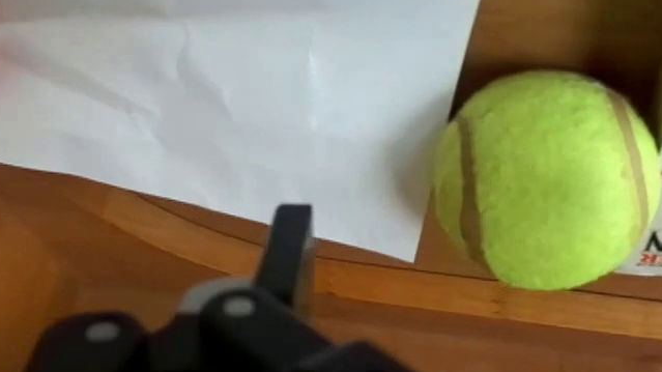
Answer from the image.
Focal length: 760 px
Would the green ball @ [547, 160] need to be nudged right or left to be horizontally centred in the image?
Left
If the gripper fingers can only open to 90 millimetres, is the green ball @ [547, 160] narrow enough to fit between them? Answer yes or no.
Yes
